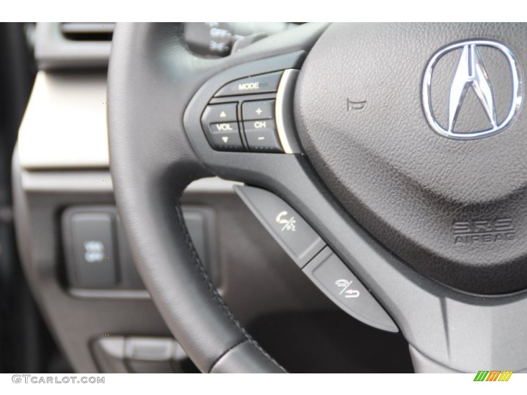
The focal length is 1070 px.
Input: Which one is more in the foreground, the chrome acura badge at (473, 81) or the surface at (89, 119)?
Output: the chrome acura badge at (473, 81)
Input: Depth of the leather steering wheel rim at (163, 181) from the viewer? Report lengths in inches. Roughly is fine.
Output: approximately 22 in
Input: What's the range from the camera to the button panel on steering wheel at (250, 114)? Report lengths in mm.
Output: approximately 566 mm
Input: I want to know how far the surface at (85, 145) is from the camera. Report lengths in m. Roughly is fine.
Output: approximately 0.68 m
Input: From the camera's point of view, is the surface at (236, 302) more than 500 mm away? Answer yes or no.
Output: yes
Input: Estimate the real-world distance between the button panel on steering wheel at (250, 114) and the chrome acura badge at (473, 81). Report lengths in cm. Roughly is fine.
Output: approximately 12 cm
